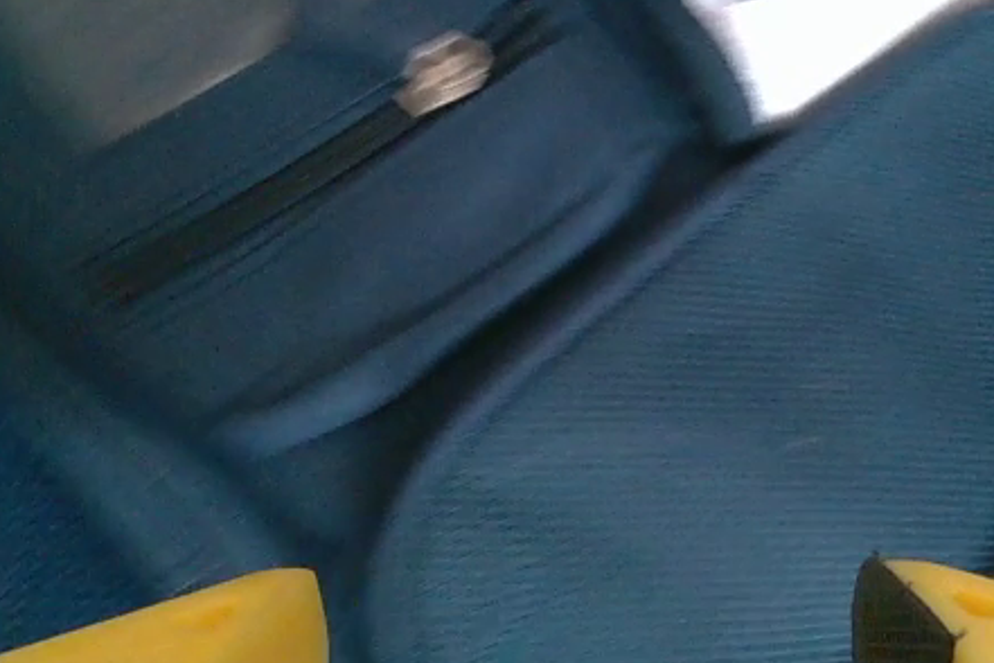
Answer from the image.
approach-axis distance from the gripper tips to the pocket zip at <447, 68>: 11.5 cm.
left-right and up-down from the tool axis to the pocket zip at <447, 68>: Left by 3.0 cm, up by 3.2 cm.
